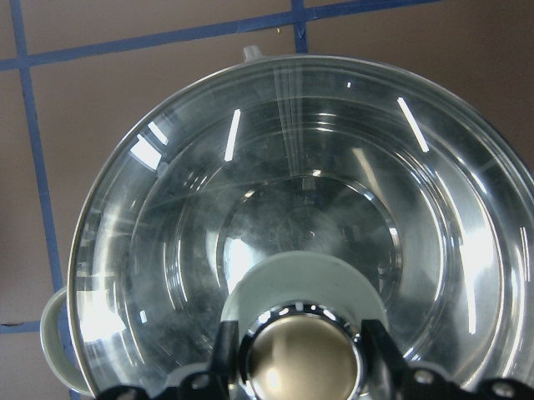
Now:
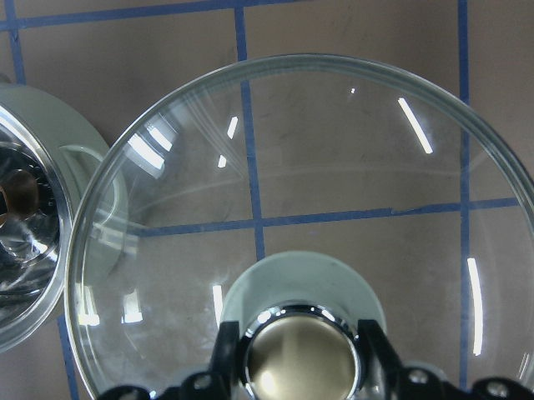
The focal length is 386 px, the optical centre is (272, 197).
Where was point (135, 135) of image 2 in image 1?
moved
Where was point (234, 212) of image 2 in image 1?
out of view
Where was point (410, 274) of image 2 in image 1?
out of view
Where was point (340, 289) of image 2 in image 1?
moved
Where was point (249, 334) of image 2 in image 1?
moved
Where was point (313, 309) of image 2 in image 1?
moved
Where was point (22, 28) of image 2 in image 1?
[313, 19]
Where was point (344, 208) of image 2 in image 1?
out of view
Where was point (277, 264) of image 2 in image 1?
moved
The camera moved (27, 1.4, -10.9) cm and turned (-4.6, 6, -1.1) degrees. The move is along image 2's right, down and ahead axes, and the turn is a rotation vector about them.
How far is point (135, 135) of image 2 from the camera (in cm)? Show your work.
Same point in image 1: it moved, so can't triangulate
Estimated depth ~ 19.9 cm
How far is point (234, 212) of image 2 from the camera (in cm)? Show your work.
Same point in image 1: out of view, so can't triangulate
Estimated depth ~ 40.0 cm
